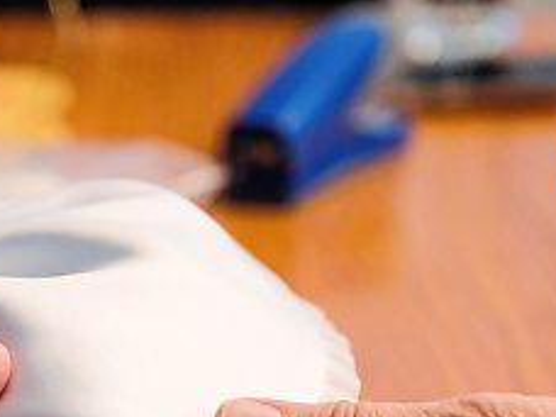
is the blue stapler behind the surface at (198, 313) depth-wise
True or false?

True

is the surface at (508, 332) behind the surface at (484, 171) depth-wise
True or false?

False

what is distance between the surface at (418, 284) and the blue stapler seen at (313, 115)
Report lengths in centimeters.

Roughly 11.9 cm

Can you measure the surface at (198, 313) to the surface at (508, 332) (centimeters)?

Roughly 19.8 cm

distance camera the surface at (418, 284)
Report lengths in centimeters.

Roughly 80.8 cm

